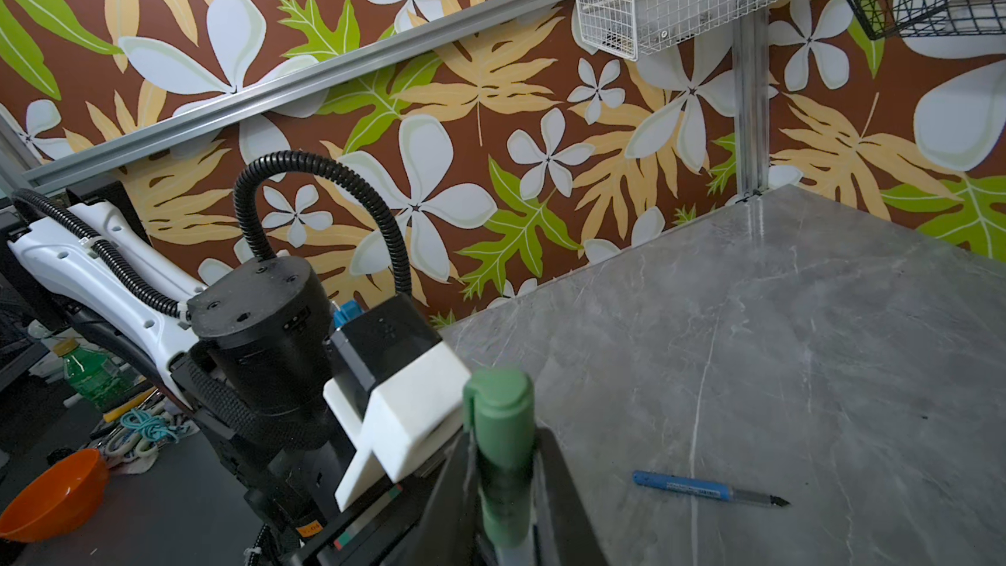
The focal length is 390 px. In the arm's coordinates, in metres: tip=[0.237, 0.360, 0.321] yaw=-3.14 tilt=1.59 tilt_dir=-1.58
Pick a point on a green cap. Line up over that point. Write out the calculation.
Green cap: at (498, 389)
Going straight down, the gripper lands at: (495, 454)
Offset right in the image ≈ 0.006 m
Offset up in the image ≈ -0.001 m
Image right, in the arm's axes = (cos(yaw), sin(yaw)) = (cos(-3.14), sin(-3.14)) = (-1.000, -0.002)
Image up, in the arm's axes = (-sin(yaw), cos(yaw)) = (0.002, -1.000)
Move = offset right × image right + offset up × image up = 0.006 × (-1.000, -0.002) + (-0.001) × (0.002, -1.000) = (-0.006, 0.001) m
New position = tip + move = (0.237, 0.360) + (-0.006, 0.001) = (0.231, 0.361) m
Length of the move = √((-0.006)² + 0.001²) = 0.006 m
Lined up to begin with (within 0.02 m)? 0.006 < 0.02, so yes
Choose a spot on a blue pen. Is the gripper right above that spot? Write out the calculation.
Blue pen: at (708, 489)
Going straight down, the gripper lands at: (495, 454)
Offset right in the image ≈ 0.105 m
Offset up in the image ≈ 0.154 m (measured parallel to the ground, though from here the point appears below the landing spot)
Image right, in the arm's axes = (cos(yaw), sin(yaw)) = (cos(-3.14), sin(-3.14)) = (-1.000, -0.002)
Image up, in the arm's axes = (-sin(yaw), cos(yaw)) = (0.002, -1.000)
Move = offset right × image right + offset up × image up = 0.105 × (-1.000, -0.002) + 0.154 × (0.002, -1.000) = (-0.105, -0.154) m
New position = tip + move = (0.237, 0.360) + (-0.105, -0.154) = (0.132, 0.206) m
Length of the move = √((-0.105)² + (-0.154)²) = 0.186 m
Lined up (within 0.02 m)? 0.186 ≥ 0.02, so no
